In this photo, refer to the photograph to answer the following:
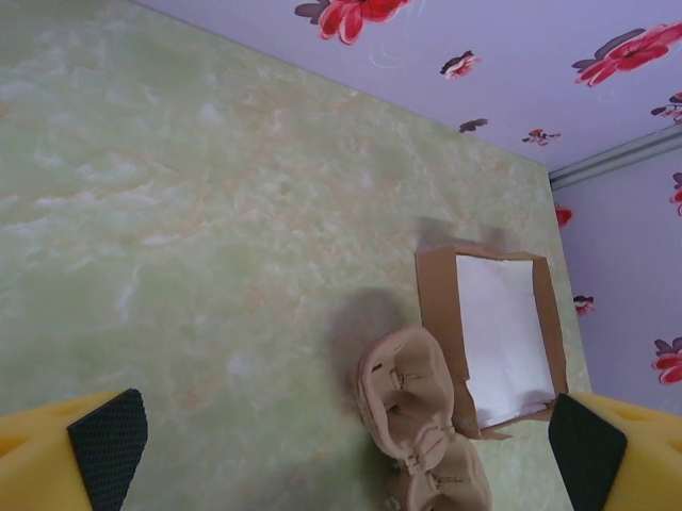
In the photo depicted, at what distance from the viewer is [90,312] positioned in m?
0.28

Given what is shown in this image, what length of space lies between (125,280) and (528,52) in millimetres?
468

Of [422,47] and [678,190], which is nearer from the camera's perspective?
[422,47]

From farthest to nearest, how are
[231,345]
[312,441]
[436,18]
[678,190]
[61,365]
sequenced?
[678,190], [436,18], [312,441], [231,345], [61,365]

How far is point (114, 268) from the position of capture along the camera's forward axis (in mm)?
297

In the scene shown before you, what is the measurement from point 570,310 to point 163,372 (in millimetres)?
666

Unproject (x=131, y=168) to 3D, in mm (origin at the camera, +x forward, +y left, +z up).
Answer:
(320, 161, 67)

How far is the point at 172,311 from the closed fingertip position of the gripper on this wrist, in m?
0.26

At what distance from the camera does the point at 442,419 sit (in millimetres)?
399

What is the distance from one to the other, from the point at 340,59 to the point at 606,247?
60.7 cm

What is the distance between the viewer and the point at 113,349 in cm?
28.6

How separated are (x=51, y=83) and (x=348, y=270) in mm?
290

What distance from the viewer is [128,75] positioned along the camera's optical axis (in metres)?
0.34

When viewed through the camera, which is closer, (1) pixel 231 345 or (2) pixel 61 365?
(2) pixel 61 365

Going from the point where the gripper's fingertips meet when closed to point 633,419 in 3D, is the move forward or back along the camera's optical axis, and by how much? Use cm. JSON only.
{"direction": "back", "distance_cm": 2.0}

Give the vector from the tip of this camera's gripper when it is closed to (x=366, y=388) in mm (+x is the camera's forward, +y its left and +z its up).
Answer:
(251, -20, -80)

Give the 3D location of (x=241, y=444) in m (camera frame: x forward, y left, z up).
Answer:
(0.324, 0.078, -0.147)

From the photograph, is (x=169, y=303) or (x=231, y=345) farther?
(x=231, y=345)

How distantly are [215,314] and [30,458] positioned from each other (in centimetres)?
27.8

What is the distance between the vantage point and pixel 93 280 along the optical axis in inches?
11.32

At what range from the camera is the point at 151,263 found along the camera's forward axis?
0.31 m

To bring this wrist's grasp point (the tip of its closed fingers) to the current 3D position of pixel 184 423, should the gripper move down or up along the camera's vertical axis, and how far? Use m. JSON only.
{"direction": "down", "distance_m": 0.093}

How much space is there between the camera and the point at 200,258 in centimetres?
33.8

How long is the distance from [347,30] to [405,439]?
389 millimetres

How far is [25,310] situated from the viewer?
261 millimetres

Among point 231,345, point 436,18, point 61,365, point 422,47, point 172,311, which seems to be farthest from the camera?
point 422,47

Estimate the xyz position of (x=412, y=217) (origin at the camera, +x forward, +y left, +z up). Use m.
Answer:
(0.512, -0.088, 0.046)
